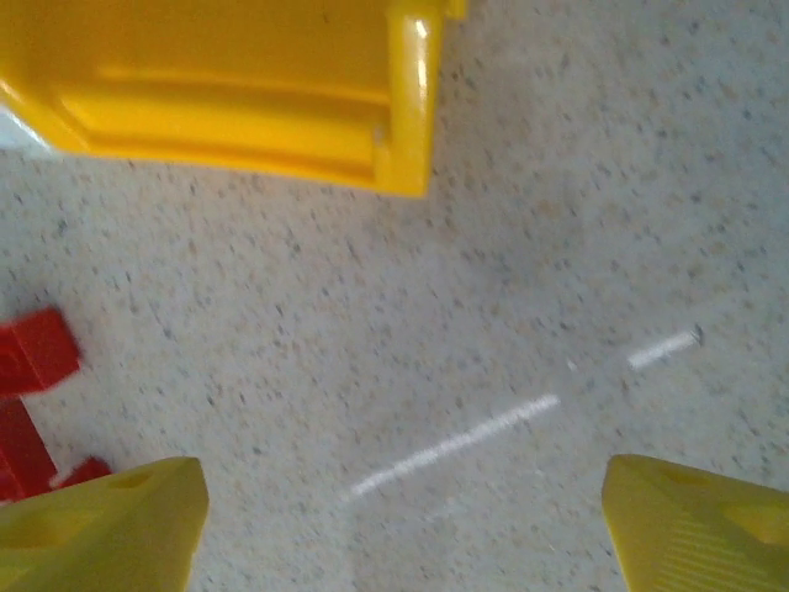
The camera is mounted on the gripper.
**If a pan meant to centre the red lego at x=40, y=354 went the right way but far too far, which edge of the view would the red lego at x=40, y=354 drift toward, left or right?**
Right.

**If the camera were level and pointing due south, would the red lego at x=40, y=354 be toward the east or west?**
East.

